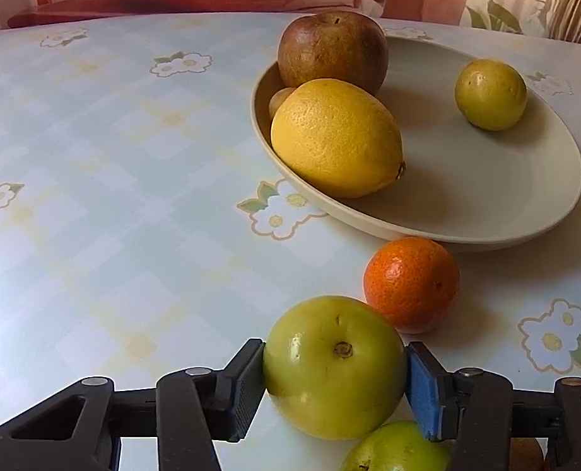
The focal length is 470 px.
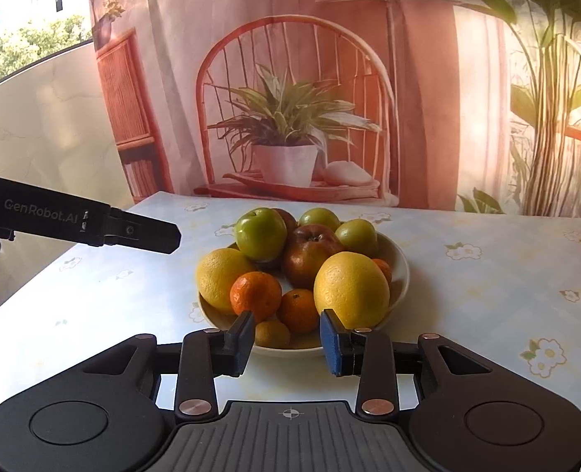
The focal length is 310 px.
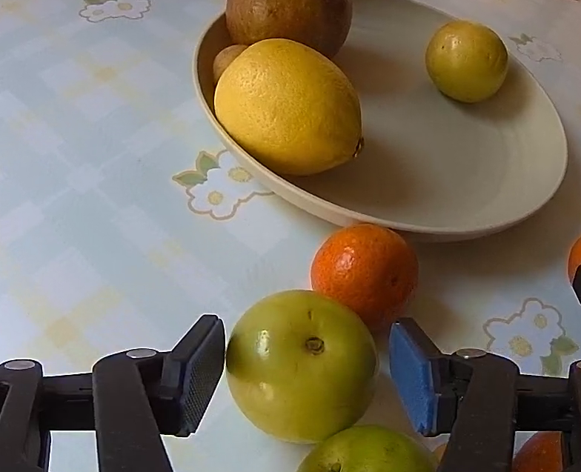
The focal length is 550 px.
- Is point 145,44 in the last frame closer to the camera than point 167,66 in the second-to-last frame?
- Yep.
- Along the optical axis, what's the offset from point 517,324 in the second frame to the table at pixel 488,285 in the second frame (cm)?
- 5.0 cm.
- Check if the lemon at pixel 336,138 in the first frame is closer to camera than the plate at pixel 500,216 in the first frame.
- Yep.
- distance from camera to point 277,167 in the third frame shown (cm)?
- 22.1 cm.
